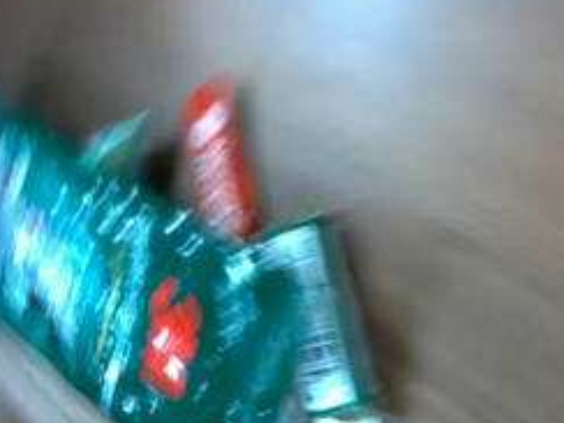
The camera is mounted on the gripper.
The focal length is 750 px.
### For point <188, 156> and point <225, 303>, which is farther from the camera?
point <188, 156>

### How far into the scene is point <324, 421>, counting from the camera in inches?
~14.2 in

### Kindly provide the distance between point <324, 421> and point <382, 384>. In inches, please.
~1.4 in

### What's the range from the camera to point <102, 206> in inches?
~16.3 in

